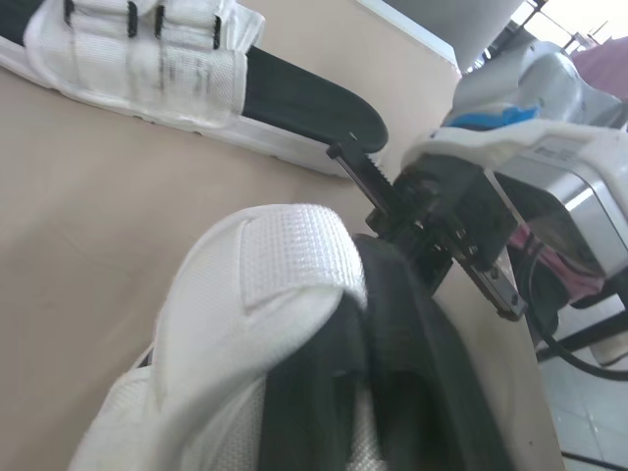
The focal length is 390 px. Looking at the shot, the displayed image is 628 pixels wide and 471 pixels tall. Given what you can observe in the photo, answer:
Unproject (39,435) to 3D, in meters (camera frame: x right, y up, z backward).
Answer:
(-0.085, -0.064, -0.117)

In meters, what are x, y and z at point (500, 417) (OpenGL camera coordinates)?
(0.104, -0.107, -0.215)

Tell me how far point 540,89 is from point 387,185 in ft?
0.299

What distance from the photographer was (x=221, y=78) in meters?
0.203

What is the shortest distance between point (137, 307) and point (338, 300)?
120 mm

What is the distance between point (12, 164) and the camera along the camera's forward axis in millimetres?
166

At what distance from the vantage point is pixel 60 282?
0.146 metres

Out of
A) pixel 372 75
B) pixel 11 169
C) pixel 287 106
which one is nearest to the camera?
pixel 11 169

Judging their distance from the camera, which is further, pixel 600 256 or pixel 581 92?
pixel 581 92

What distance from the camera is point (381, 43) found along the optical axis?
0.500 metres

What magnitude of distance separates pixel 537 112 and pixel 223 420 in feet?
0.607

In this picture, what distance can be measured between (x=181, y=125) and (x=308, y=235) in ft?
0.587

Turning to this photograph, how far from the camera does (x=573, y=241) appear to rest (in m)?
0.125

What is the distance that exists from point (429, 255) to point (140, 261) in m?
0.126

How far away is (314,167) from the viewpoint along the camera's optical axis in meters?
0.262

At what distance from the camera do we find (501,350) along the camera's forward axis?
0.822ft

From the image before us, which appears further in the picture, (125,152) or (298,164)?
(298,164)

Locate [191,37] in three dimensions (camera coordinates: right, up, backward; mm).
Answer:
(-61, 94, -189)

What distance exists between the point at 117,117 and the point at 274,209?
180 millimetres

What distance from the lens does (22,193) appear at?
0.160 m

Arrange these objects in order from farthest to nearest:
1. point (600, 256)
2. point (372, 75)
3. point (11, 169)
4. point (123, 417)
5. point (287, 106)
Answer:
point (372, 75), point (287, 106), point (11, 169), point (600, 256), point (123, 417)

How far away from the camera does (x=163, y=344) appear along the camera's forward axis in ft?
0.257

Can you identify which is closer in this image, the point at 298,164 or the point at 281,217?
the point at 281,217
